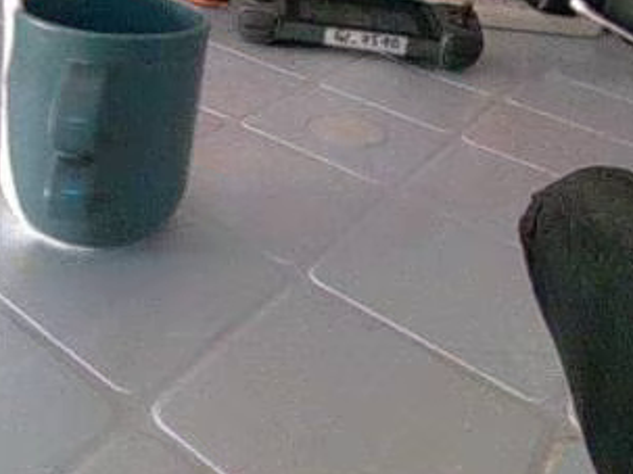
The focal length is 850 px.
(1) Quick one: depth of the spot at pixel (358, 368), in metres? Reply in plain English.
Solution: The distance between the lens and the spot at pixel (358, 368) is 0.293 m.
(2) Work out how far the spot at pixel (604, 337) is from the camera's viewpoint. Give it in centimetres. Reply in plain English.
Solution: The estimated depth of the spot at pixel (604, 337) from the camera is 9.1 cm.
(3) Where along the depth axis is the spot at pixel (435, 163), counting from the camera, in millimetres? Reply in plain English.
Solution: Seen from the camera, the spot at pixel (435, 163) lies at a depth of 475 mm.
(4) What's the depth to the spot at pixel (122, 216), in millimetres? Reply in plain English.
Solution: The spot at pixel (122, 216) appears at a camera distance of 311 mm.
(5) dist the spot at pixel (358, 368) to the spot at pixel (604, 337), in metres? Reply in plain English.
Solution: The actual distance between the spot at pixel (358, 368) and the spot at pixel (604, 337) is close to 0.206 m.
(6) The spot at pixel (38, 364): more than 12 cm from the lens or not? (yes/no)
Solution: Yes
